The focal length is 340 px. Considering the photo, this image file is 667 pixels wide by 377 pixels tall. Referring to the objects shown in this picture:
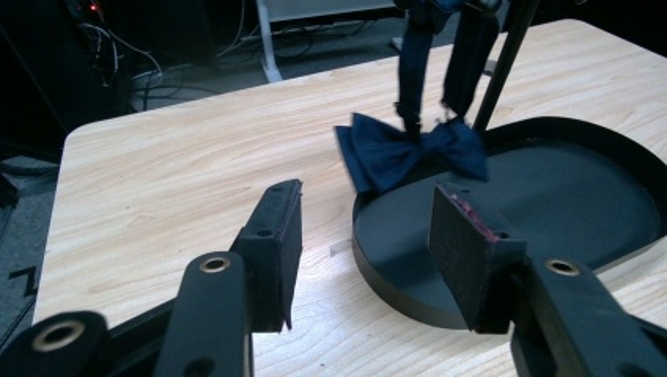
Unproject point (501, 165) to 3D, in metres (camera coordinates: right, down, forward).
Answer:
(0.170, -0.024, 0.346)

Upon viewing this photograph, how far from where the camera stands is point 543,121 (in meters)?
0.35

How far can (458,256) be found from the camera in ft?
0.28

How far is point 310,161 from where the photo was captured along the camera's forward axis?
1.170 ft

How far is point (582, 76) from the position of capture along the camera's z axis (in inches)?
18.32

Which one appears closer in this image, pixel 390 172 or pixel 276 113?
pixel 390 172

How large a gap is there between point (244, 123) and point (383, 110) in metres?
0.17

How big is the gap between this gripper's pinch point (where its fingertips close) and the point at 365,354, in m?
0.16

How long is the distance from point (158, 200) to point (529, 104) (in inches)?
17.21

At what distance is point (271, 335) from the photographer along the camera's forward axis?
0.787 ft

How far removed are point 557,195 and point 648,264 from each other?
84 mm

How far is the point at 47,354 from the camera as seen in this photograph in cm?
4.8

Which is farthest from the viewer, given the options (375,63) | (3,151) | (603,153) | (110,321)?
(3,151)

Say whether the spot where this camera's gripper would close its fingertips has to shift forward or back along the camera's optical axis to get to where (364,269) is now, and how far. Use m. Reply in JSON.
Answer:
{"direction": "forward", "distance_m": 0.146}

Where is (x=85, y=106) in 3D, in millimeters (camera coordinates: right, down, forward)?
(-907, -304, 1238)

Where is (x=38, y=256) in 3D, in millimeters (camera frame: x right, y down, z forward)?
(-824, 190, 945)

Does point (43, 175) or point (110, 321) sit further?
point (43, 175)

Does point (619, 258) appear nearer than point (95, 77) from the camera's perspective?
Yes

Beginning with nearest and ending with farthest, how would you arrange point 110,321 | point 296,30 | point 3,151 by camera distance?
1. point 110,321
2. point 3,151
3. point 296,30

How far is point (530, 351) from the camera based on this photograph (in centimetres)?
6.4

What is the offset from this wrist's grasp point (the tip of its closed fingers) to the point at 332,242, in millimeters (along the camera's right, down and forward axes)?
(-11, 38, 177)

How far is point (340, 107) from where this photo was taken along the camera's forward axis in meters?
0.42

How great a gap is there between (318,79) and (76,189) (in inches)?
11.96

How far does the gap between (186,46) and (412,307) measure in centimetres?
155.0

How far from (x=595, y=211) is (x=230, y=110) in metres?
0.40

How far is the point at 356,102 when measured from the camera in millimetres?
424

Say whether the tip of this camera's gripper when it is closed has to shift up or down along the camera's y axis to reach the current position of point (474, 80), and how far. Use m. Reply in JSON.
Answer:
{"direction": "up", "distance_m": 0.069}
